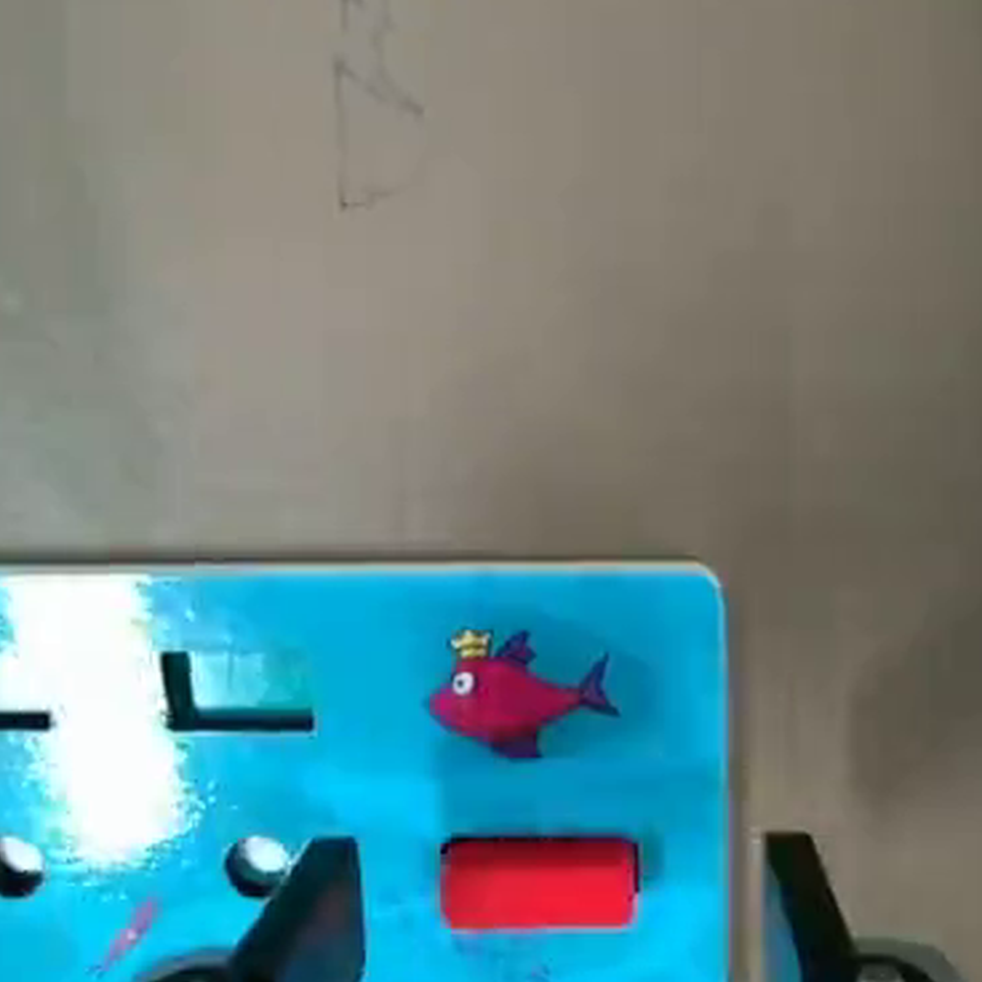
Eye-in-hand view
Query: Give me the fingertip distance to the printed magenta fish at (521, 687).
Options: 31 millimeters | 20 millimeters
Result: 31 millimeters
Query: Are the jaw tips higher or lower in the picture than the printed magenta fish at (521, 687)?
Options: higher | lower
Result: lower
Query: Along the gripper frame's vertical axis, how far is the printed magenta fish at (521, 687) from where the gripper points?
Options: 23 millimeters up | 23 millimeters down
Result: 23 millimeters up
